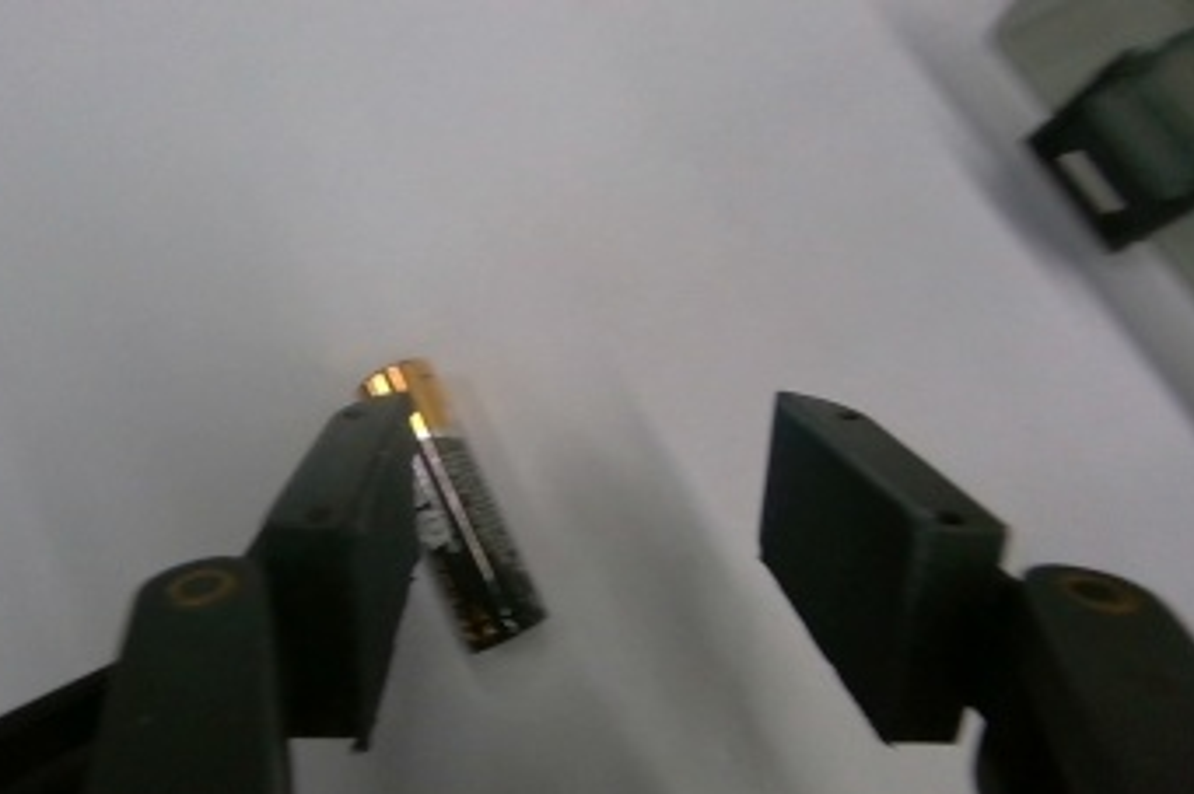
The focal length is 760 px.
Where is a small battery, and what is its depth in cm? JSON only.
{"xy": [467, 543], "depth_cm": 12.4}
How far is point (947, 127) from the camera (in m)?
0.15
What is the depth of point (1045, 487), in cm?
13.2
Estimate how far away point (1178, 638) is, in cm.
6.0
